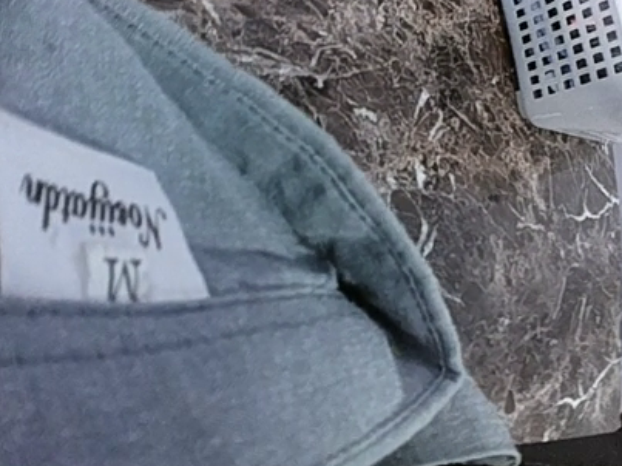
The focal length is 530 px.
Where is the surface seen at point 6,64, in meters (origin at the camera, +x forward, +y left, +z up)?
(0.113, 0.076, 0.042)

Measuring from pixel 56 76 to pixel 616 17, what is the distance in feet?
1.016

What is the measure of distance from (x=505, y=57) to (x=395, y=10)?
0.131m

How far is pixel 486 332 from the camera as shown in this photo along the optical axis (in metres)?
0.306

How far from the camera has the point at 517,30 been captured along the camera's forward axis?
1.138ft

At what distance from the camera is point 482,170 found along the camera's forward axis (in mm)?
316

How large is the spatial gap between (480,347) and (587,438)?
16.7cm

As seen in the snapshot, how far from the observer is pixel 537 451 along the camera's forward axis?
13.3 centimetres

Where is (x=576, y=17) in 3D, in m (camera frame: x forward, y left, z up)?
(0.299, -0.176, 0.140)

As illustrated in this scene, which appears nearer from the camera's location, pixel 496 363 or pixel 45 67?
pixel 45 67

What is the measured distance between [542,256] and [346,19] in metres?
0.233

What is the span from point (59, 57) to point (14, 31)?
0.048 feet

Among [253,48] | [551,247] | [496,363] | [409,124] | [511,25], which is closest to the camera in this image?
[253,48]

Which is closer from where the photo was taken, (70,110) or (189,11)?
(70,110)

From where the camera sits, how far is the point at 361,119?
0.245 metres

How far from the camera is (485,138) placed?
0.325 m

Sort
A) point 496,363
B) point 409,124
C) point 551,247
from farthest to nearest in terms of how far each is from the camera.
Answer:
point 551,247
point 496,363
point 409,124

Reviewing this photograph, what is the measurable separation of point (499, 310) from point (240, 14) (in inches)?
9.15

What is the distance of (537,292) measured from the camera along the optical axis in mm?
359

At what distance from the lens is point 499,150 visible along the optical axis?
336mm

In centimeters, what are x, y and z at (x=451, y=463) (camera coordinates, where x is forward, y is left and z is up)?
(12.9, -3.8, -6.1)

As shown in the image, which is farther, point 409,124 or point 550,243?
point 550,243

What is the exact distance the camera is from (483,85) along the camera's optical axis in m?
0.331
